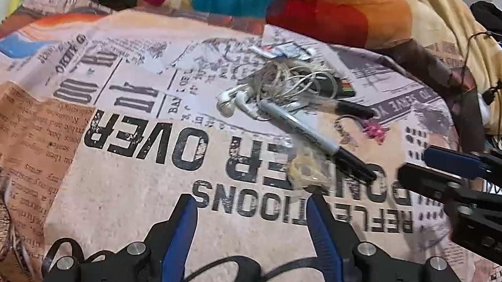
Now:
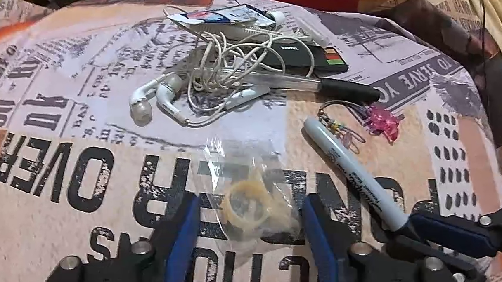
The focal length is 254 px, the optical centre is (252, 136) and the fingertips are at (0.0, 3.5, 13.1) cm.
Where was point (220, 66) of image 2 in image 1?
[283, 86]
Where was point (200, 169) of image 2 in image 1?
[268, 148]
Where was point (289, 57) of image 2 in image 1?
[322, 84]
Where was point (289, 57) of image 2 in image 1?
[321, 84]
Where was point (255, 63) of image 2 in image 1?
[304, 88]
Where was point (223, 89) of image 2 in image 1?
[281, 100]
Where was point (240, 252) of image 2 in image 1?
[293, 196]
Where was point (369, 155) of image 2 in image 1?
[364, 150]
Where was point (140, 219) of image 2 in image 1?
[231, 175]
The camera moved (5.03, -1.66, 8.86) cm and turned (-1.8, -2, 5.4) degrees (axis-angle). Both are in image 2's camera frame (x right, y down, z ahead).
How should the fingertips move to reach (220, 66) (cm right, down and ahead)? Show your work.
Same point in image 1: (283, 86)
Lens distortion: small
Corrected for the turn = (283, 86) rotated by (1.8, 2, -5.4) degrees = (287, 74)
Parallax in x = 287 − 220 = 67 px
Pixels from centre = 287 − 252 = 35 px
Depth = (focal length × move right − pixels from centre × move ahead) / parallax = (254 × 5.03 − 35 × 8.86) / 67 = (1277.62 − 310.1) / 67 = 967.52 / 67 = 14.4 cm
Right of the camera = (x − centre x) × depth / focal length = (220 − 252) × 14.4 / 254 = -1.8 cm
Down from the camera = (y − centre y) × depth / focal length = (66 − 136) × 14.4 / 254 = -4.0 cm
From the fingertips = (right, down, depth) − fingertips = (-1.8, -4.0, 14.4) − (0.0, 3.5, 13.1) = (-1.8, -7.5, 1.3) cm
Between the fingers? no
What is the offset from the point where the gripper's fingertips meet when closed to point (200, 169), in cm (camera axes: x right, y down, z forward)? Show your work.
Same point in image 1: (268, 148)
Lens distortion: small
Corrected for the turn = (268, 148) rotated by (1.8, 2, -5.4) degrees = (278, 138)
Parallax in x = 278 − 200 = 78 px
Pixels from centre = 278 − 252 = 26 px
Depth = (focal length × move right − pixels from centre × move ahead) / parallax = (254 × 5.03 − 26 × 8.86) / 78 = (1277.62 − 230.36) / 78 = 1047.26 / 78 = 13.4 cm
Right of the camera = (x − centre x) × depth / focal length = (200 − 252) × 13.4 / 254 = -2.7 cm
Down from the camera = (y − centre y) × depth / focal length = (169 − 136) × 13.4 / 254 = 1.7 cm
From the fingertips = (right, down, depth) − fingertips = (-2.7, 1.7, 13.4) − (0.0, 3.5, 13.1) = (-2.7, -1.8, 0.3) cm
Between the fingers? maybe
